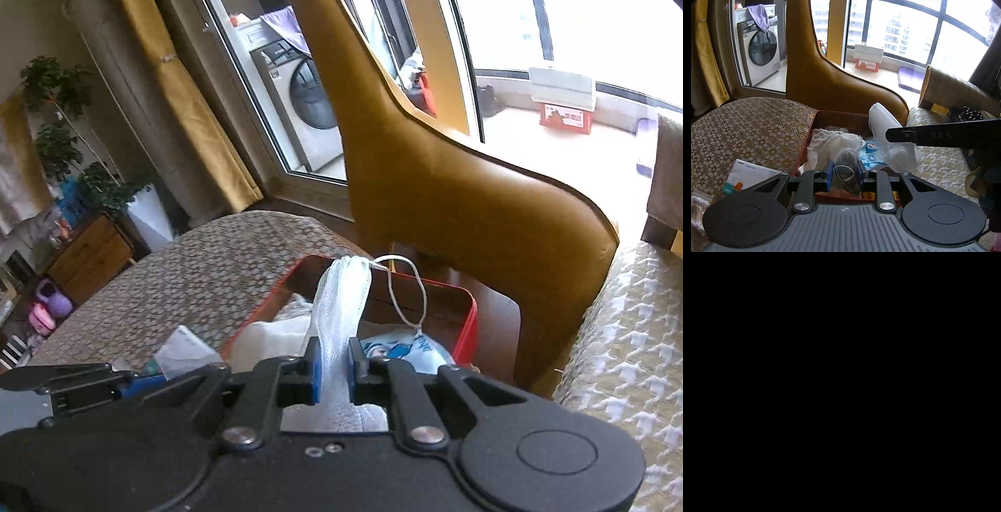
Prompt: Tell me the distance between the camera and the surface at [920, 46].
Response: 1.77m.

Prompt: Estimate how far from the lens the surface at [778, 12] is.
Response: 1.32m.

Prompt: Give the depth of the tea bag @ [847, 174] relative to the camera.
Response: 0.14m.

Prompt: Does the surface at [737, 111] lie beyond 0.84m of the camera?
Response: No.

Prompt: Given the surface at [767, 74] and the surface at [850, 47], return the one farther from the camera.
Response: The surface at [850, 47].

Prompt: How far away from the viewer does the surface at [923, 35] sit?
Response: 1.63m.

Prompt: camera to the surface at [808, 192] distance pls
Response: 0.07m.

